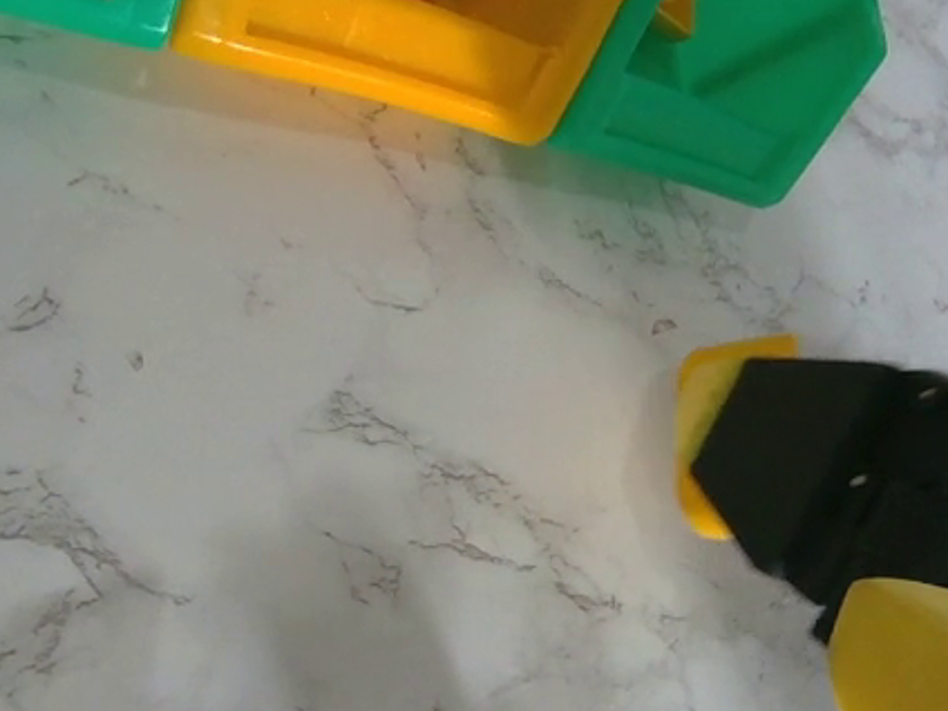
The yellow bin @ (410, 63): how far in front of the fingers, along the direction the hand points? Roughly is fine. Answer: That'd be 177 mm.
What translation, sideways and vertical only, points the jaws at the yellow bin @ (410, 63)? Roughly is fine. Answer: Translate 3 mm right and 23 mm up.
